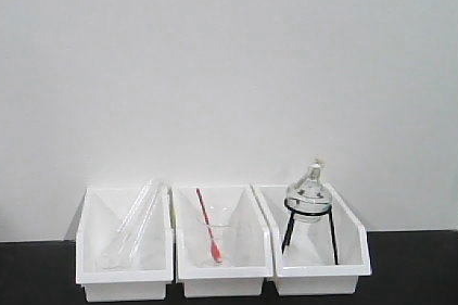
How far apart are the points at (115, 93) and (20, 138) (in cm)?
19.3
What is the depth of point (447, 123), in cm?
102.3
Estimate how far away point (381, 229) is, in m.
1.108
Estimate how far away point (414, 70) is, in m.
0.973
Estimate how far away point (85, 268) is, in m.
0.848
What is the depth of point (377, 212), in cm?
109.6
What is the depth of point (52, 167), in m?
0.997
